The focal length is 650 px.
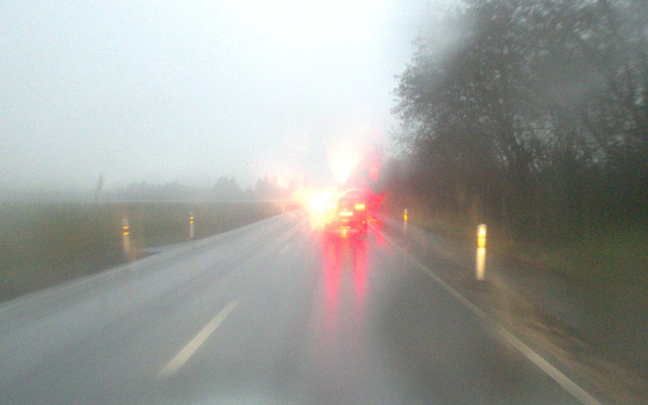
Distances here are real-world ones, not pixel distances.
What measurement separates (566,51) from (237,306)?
14912mm

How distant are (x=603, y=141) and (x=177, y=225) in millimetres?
16508

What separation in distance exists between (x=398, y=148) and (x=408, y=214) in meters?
22.0

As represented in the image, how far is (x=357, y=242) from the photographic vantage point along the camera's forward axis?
25.5 meters

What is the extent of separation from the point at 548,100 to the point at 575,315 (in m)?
13.7

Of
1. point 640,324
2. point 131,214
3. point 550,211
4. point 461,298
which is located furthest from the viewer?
point 550,211

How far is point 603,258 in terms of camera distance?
17749mm

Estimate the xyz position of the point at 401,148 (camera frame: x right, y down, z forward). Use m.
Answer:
(5.71, -3.78, 48.03)

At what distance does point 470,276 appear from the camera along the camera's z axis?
12.6 m

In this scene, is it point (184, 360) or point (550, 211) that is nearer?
point (184, 360)

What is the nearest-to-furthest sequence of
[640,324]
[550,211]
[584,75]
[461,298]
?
[640,324] < [461,298] < [584,75] < [550,211]

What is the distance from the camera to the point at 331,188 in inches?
1006

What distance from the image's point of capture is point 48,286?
13006 millimetres

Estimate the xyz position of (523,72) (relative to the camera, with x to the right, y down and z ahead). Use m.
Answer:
(6.45, -4.01, 20.86)

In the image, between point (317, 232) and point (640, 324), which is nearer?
point (640, 324)

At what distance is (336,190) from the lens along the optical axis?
1005 inches

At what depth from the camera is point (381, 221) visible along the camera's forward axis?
25.6 m

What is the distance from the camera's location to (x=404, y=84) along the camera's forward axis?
32099 mm

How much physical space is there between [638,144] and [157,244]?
17810mm

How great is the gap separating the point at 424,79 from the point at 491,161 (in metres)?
6.08

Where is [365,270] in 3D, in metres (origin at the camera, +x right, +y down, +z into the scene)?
(1.62, 2.51, 25.48)

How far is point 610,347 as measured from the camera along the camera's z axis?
23.7ft

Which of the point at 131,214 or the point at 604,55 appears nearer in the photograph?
the point at 604,55
